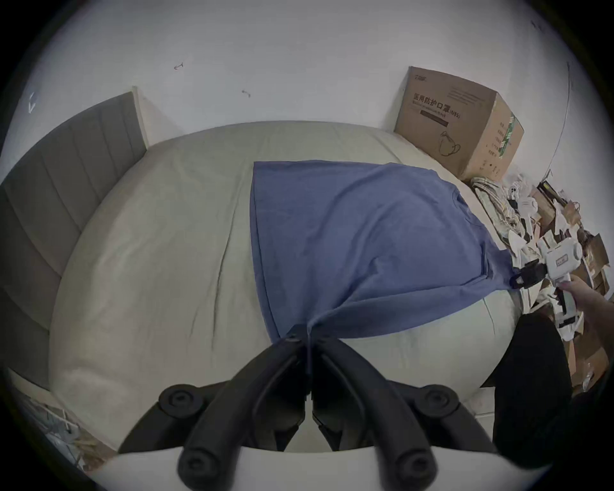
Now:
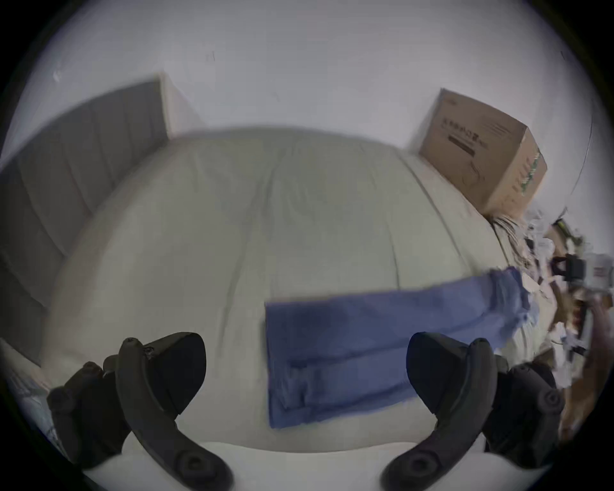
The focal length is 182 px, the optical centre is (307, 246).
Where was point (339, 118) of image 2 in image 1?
[311, 106]
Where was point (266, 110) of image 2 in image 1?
[239, 108]
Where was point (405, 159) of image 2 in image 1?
[379, 137]
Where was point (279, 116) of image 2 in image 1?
[252, 111]
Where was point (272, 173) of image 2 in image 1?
[250, 163]
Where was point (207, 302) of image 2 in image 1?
[200, 284]
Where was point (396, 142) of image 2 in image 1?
[369, 122]
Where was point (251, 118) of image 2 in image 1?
[224, 117]
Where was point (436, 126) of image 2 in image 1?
[407, 102]
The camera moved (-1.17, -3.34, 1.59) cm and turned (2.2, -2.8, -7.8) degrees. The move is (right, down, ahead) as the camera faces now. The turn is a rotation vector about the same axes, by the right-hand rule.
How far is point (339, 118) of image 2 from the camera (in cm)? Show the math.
Same point in image 1: (311, 106)
Lens distortion: too large to triangulate
Estimated depth ≈ 78.9 cm
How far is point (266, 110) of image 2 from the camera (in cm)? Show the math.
Same point in image 1: (239, 108)
Lens distortion: too large to triangulate
Estimated depth ≈ 73.3 cm
